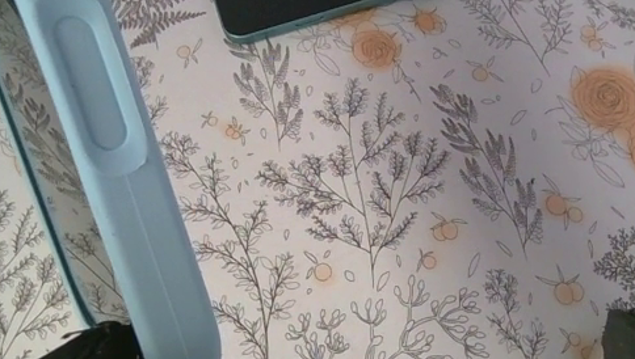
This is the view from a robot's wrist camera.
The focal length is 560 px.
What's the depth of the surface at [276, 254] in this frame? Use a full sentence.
Measured from the camera, the surface at [276, 254] is 297 mm away.
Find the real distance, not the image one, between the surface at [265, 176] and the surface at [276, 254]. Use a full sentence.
distance from the surface at [265, 176] to the surface at [276, 254] is roughly 44 mm
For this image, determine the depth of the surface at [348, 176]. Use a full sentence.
Seen from the camera, the surface at [348, 176] lies at a depth of 309 mm.
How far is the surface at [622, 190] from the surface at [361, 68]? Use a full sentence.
Taking depth into account, the surface at [622, 190] and the surface at [361, 68] are 163 mm apart.
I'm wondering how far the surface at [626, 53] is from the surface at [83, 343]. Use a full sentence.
The real-world distance between the surface at [83, 343] and the surface at [626, 53] is approximately 342 mm.
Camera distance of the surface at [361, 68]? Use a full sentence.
In camera coordinates, the surface at [361, 68] has a depth of 333 mm.
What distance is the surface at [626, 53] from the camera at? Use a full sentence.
The surface at [626, 53] lies at roughly 326 mm from the camera.
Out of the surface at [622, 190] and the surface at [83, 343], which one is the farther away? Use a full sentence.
In terms of distance to the camera, between the surface at [622, 190] and the surface at [83, 343] the larger belongs to the surface at [622, 190].
